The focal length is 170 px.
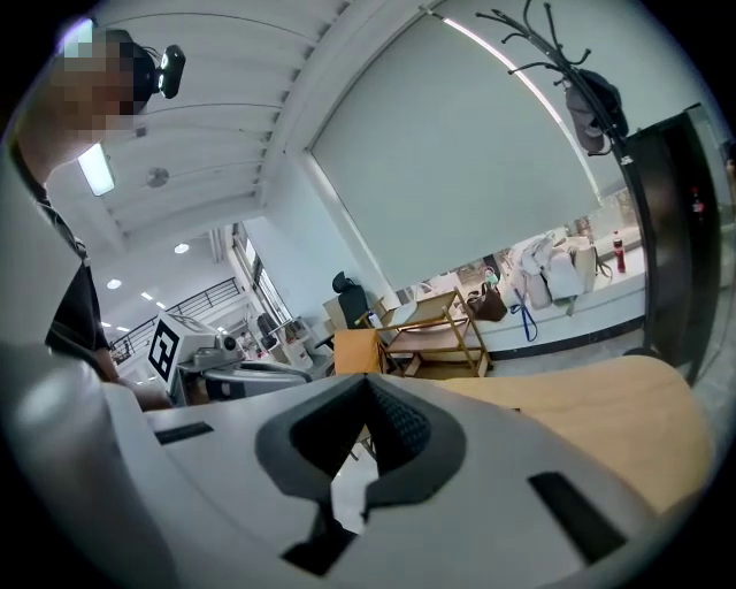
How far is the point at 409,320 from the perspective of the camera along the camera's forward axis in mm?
1050

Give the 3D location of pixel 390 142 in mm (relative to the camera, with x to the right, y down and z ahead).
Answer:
(157, -1118, 1067)

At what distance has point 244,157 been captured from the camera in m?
1.394

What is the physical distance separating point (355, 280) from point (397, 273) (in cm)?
39.3

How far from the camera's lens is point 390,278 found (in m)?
1.662

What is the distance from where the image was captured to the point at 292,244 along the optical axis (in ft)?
6.824

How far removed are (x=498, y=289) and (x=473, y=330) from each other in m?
0.342

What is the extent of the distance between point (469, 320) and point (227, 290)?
7.784 metres

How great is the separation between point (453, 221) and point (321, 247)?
1.270m

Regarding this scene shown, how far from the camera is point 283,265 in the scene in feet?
8.228

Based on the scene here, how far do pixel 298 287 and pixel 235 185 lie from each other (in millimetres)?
1644

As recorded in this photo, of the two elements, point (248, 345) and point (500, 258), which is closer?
point (500, 258)

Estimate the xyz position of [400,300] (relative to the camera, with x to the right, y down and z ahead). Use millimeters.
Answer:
(315, 99, 1730)

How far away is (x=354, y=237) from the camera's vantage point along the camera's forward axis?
5.248ft

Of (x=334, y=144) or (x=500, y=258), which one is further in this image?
(x=334, y=144)

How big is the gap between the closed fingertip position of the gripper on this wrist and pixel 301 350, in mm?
2503

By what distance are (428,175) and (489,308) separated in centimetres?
97.7

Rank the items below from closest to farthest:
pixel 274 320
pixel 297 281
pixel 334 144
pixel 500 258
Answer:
pixel 500 258 → pixel 334 144 → pixel 297 281 → pixel 274 320

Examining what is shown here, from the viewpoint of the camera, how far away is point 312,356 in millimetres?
2641

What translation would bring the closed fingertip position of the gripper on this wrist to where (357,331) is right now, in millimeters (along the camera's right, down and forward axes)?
(-64, 182, 875)

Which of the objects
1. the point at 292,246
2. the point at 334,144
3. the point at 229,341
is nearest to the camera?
the point at 229,341

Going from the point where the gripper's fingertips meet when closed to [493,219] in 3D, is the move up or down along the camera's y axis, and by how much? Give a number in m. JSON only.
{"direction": "up", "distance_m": 0.506}

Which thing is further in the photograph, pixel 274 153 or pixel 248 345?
pixel 248 345

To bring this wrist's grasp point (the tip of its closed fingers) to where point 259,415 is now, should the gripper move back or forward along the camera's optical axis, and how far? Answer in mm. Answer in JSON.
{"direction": "back", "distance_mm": 50}

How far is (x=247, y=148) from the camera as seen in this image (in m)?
1.331

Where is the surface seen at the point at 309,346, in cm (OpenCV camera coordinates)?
(-92.7, 87.0, 256.2)

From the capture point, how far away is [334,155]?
4.617 ft
